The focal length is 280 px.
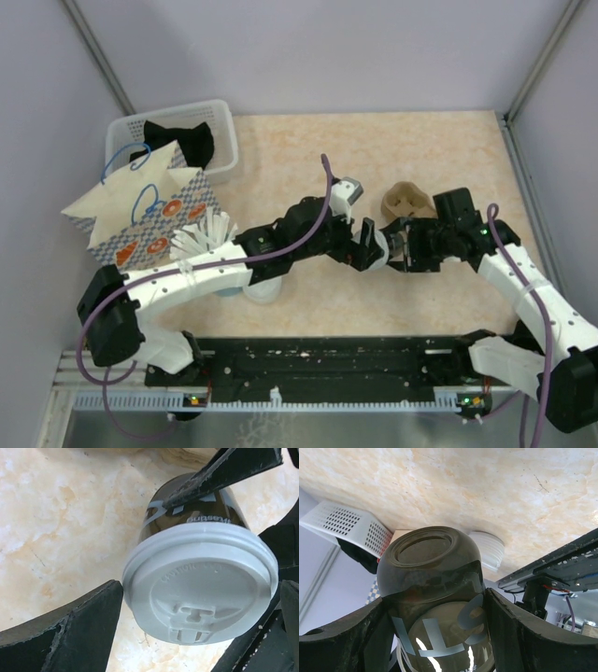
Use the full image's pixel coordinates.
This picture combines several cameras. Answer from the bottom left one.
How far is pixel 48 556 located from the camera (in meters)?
0.328

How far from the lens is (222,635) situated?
171 mm

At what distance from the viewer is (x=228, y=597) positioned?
15.3 centimetres

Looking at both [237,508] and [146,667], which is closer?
[237,508]

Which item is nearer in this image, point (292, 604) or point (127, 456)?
point (292, 604)

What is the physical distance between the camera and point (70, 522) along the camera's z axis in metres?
0.339

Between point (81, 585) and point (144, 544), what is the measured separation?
20.2 centimetres

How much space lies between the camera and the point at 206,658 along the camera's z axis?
13.74 inches

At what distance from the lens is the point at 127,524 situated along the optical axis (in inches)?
13.91

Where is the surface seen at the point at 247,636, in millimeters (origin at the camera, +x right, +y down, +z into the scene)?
(137, 106, 370)

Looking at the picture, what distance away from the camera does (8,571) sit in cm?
31.7

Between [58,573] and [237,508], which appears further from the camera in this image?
[58,573]

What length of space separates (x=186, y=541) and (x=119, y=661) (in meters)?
0.234

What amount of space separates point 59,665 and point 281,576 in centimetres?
14.7

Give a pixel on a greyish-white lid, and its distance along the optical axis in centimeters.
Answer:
[200, 581], 14.5 centimeters

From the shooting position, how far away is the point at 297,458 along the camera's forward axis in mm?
147

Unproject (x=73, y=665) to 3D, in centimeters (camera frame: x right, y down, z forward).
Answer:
(-2.5, 3.6, 10.1)
